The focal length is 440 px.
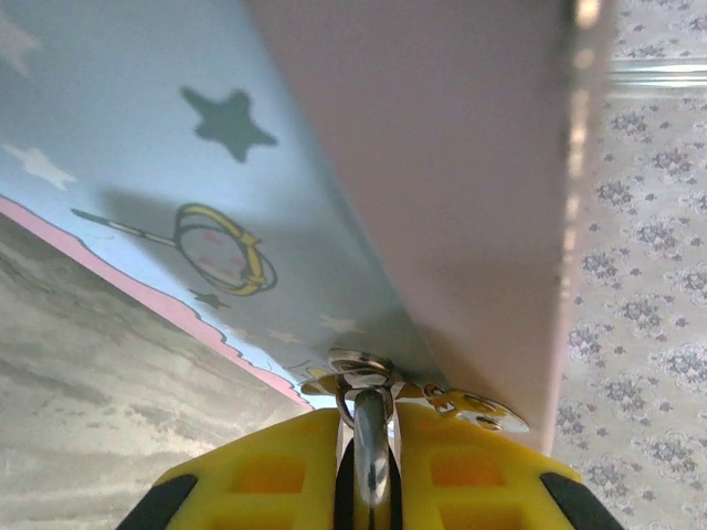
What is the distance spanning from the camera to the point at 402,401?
0.091 m

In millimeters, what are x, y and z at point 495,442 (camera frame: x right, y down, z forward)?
(23, 30, 72)

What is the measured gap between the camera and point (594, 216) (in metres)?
0.660

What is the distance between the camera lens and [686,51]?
1.970 ft

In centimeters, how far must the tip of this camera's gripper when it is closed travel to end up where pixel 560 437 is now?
62.3

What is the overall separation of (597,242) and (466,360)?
67.1 cm

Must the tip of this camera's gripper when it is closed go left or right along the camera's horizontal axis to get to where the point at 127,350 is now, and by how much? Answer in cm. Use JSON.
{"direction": "left", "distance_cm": 5.5}

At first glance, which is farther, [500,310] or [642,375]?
[642,375]

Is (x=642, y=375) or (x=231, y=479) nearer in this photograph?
(x=231, y=479)

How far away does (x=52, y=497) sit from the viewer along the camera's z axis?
0.300 ft

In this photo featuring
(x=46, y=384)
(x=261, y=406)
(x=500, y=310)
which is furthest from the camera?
(x=261, y=406)

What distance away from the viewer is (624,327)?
0.608m

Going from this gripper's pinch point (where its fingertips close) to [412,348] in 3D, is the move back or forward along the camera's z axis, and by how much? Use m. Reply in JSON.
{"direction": "back", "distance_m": 0.018}

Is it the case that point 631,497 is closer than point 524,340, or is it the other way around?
point 524,340

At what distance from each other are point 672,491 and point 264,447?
2.222 ft

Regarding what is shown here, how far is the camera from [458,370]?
7.8 cm

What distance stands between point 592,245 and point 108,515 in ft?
2.273

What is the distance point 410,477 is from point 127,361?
72mm

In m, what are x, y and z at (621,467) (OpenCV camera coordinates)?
(0.349, 0.269, 0.570)

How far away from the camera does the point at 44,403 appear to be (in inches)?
3.40

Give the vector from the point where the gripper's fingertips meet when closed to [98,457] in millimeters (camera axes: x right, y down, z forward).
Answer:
(-61, 9, 6)

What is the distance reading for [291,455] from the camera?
0.229 feet

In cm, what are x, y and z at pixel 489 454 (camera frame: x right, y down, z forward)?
(2.1, 3.1, 7.0)

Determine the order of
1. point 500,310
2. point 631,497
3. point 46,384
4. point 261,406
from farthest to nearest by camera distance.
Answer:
point 631,497 → point 261,406 → point 46,384 → point 500,310

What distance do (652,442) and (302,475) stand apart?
0.666 metres

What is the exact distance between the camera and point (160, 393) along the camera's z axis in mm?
111
